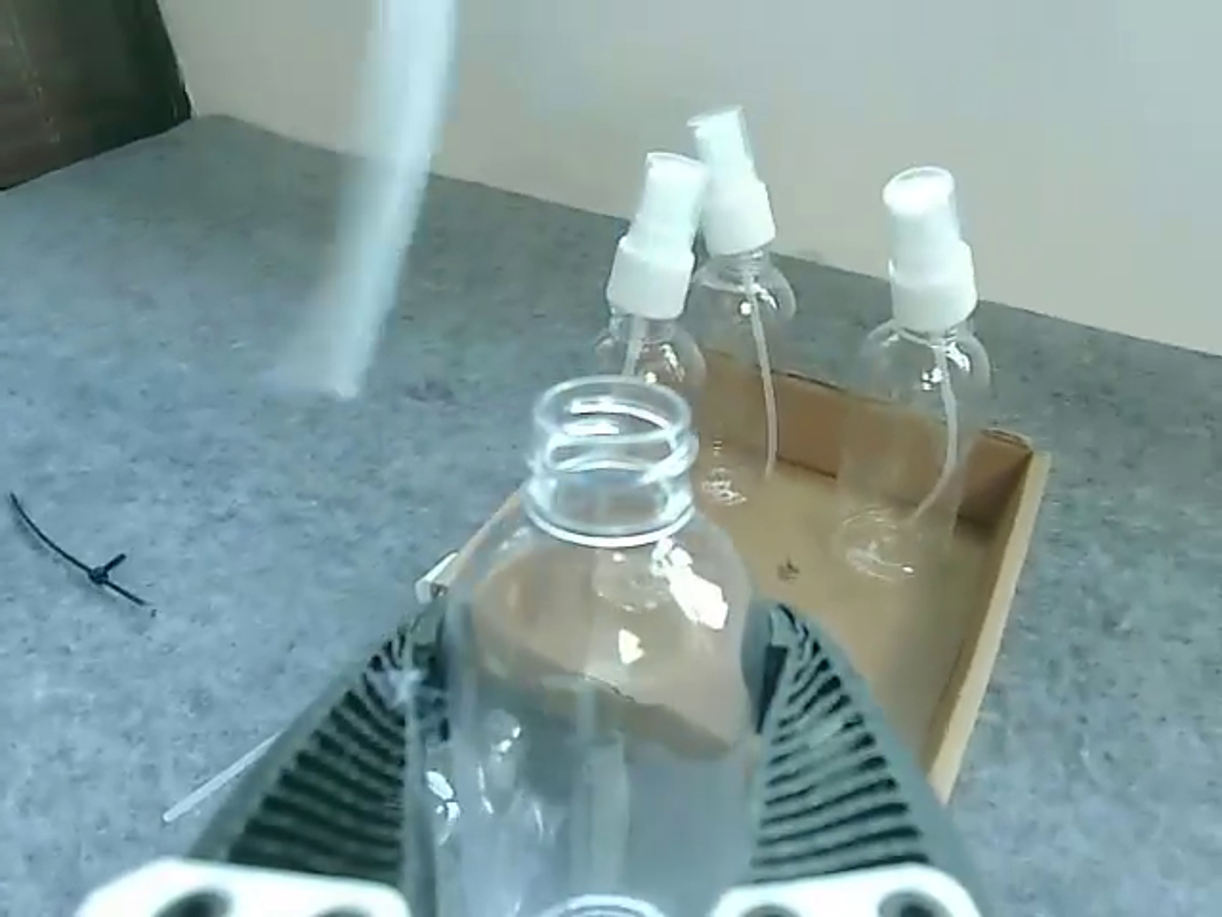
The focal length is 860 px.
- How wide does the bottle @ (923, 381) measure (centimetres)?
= 3.9
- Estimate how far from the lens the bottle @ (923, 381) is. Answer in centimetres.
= 25.7
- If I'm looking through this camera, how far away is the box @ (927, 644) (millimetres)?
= 286
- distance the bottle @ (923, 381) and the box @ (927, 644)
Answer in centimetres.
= 9.0
